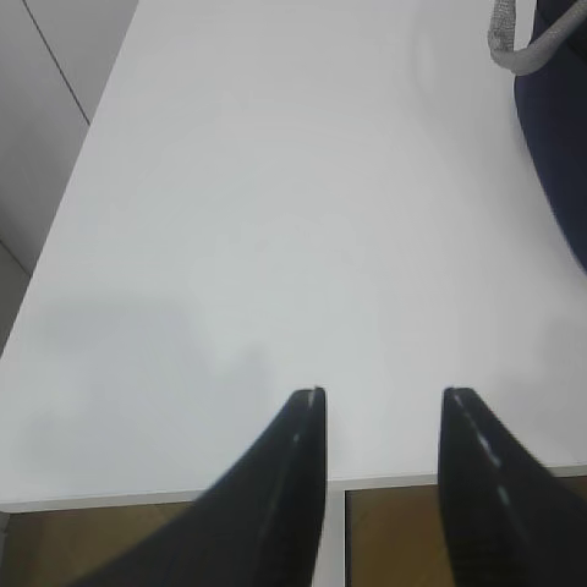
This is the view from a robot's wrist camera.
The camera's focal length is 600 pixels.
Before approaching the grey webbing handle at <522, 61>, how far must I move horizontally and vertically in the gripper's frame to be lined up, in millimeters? right: 85 mm, up: 61 mm
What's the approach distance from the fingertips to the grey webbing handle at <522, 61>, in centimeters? approx. 27.7 cm
